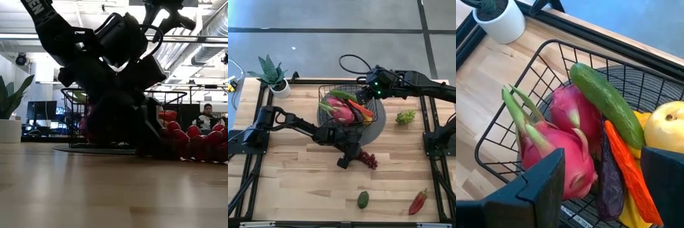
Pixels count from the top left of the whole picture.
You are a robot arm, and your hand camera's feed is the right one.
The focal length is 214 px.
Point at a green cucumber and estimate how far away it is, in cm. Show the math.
Pixel: (606, 102)
Endpoints: (575, 63), (645, 142)
Apparent size = sqrt((645 - 575)^2 + (142 - 63)^2) = 106 px
Actual size ≈ 16.4 cm
Distance from the camera = focal length * actual size / apparent size = 214 * 16.4 / 106 = 33.1 cm
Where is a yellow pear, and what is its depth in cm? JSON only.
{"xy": [674, 125], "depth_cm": 25.9}
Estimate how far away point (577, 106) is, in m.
0.334
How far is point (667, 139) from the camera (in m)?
0.260
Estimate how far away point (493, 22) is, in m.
0.483
